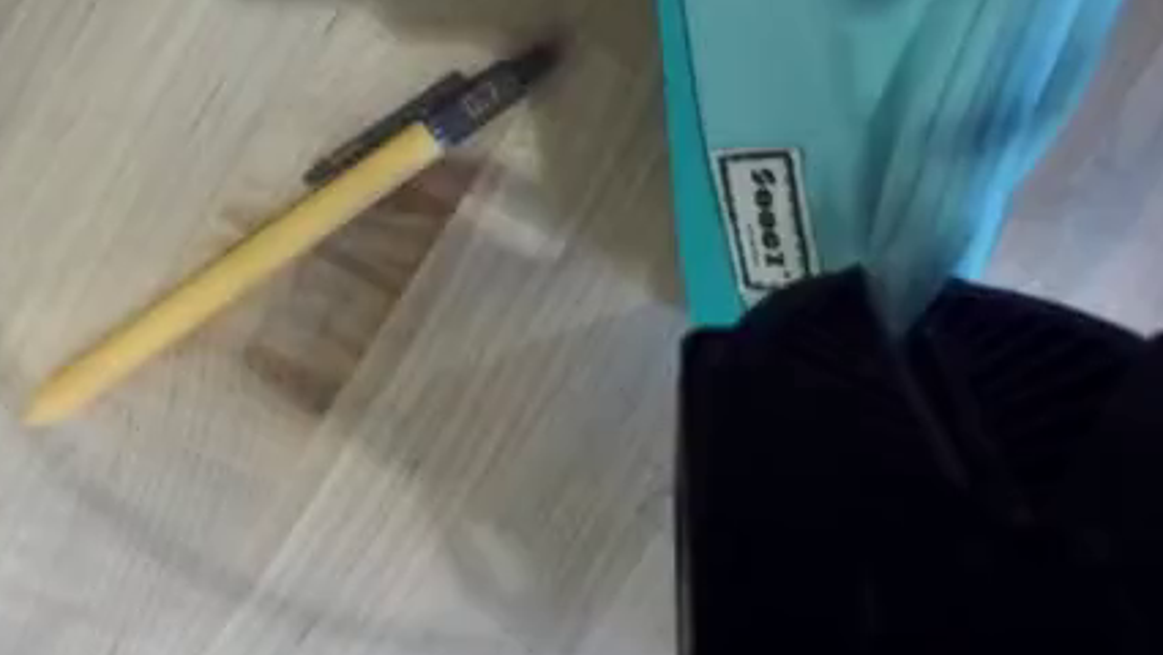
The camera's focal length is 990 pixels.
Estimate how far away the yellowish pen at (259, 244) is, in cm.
22.9
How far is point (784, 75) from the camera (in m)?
0.208
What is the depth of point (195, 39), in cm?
22.7
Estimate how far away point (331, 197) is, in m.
0.230
